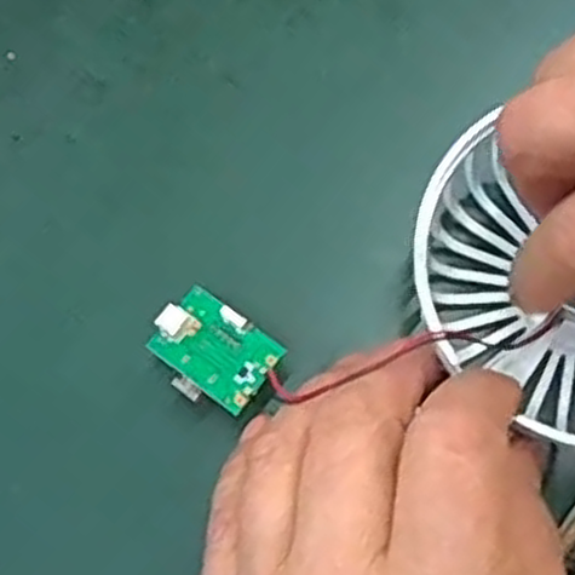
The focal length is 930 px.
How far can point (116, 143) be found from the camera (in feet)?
0.878

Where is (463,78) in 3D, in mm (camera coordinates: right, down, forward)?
(51, -61, 265)

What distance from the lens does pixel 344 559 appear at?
0.174 metres

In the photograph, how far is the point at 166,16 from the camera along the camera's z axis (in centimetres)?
27.7

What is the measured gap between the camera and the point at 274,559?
0.186 metres

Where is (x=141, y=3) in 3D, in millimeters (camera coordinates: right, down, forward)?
(-43, -84, 278)

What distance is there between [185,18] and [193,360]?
0.107 metres

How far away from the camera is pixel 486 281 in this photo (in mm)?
245

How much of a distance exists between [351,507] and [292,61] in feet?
0.465

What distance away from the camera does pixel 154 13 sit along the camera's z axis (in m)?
0.277

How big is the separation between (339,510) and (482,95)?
0.447 ft

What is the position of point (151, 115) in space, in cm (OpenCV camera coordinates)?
(-3.8, -4.9, 26.9)

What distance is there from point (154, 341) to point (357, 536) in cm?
8.2

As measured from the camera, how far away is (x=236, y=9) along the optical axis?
10.88 inches

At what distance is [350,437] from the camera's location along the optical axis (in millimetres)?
189

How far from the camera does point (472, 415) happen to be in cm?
18.0
